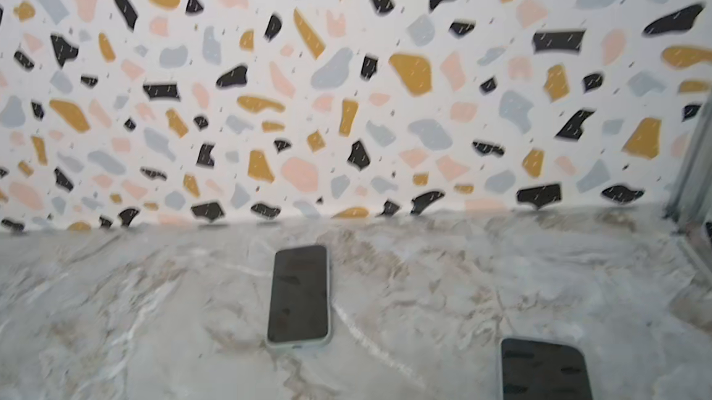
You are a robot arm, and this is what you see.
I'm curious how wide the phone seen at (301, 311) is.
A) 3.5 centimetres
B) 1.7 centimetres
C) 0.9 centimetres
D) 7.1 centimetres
D) 7.1 centimetres
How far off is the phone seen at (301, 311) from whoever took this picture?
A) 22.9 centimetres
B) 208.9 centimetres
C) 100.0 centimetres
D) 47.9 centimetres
D) 47.9 centimetres
